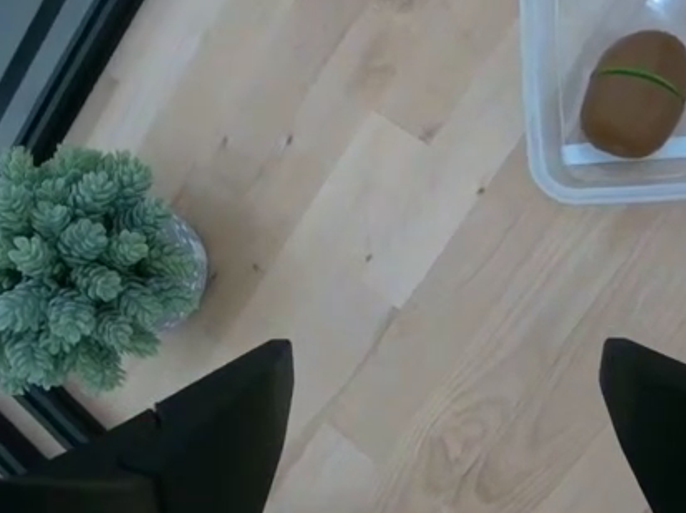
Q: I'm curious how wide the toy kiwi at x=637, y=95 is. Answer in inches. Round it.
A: Approximately 2 in.
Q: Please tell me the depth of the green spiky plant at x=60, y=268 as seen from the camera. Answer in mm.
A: About 279 mm from the camera.
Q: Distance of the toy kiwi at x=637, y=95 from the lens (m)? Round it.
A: Roughly 0.27 m from the viewpoint.
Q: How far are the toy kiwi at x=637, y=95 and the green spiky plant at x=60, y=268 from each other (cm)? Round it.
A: Around 31 cm, point to point.
